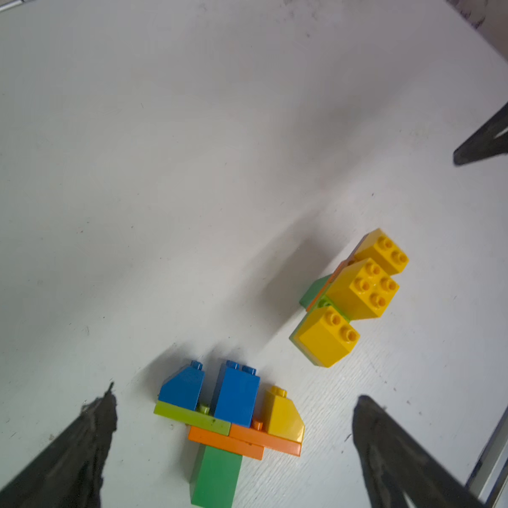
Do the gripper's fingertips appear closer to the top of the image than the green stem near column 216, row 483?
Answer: yes
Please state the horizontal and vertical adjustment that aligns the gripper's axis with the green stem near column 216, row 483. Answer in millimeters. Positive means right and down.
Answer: [-14, 164]
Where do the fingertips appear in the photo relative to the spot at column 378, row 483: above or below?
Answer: above
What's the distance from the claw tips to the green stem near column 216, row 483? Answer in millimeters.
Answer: 175
